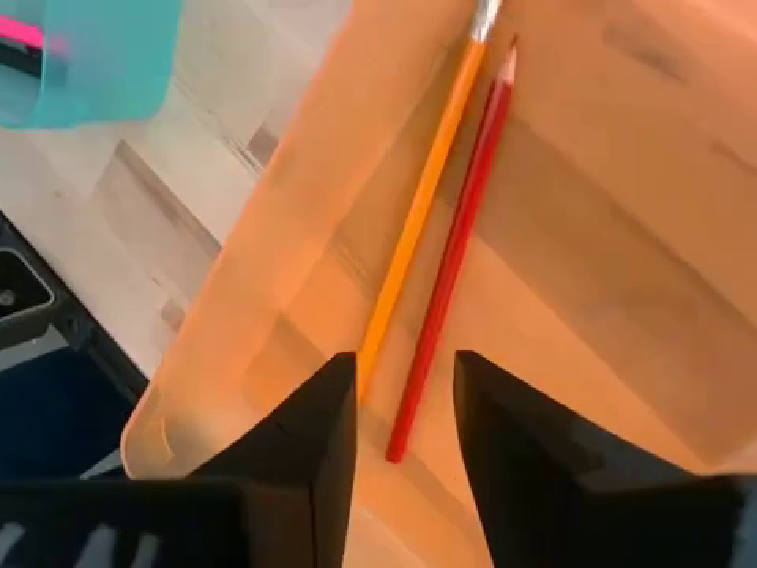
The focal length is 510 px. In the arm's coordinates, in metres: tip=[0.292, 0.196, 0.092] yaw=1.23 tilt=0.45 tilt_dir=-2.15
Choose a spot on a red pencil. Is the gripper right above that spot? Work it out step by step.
Red pencil: pixel (499, 100)
Going straight down, the gripper lands at: (500, 273)
Error right in the picture ≈ -0.006 m
Error up in the picture ≈ 0.064 m
Picture right, in the arm's axes = (cos(yaw), sin(yaw)) = (cos(1.23), sin(1.23)) = (0.334, 0.942)
Picture up, in the arm's axes = (-sin(yaw), cos(yaw)) = (-0.942, 0.334)
Move = error right · picture right + error up · picture up = -0.006 · (0.334, 0.942) + 0.064 · (-0.942, 0.334) = (-0.062, 0.016) m
New position = tip + move = (0.292, 0.196) + (-0.062, 0.016) = (0.230, 0.212) m
Distance to move = √((-0.062)² + 0.016²) = 0.064 m
Lined up (within 0.02 m)? 0.064 ≥ 0.02, so no
